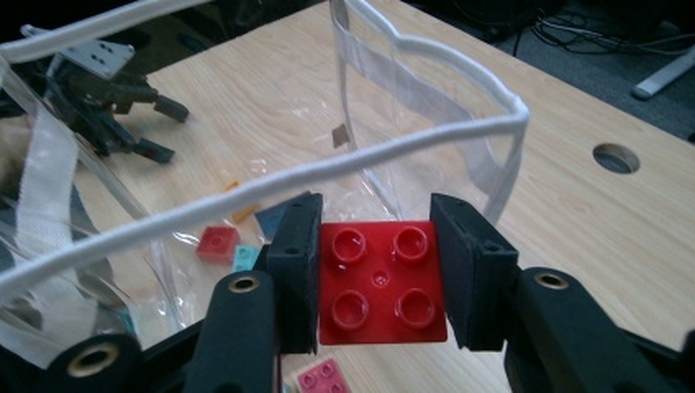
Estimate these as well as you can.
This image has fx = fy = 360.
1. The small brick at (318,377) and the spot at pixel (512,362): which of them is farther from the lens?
the small brick at (318,377)
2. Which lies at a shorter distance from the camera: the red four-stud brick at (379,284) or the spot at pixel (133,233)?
the red four-stud brick at (379,284)
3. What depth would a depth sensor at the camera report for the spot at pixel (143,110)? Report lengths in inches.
roughly 19.5 inches
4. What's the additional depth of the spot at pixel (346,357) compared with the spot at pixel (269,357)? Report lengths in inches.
roughly 9.6 inches
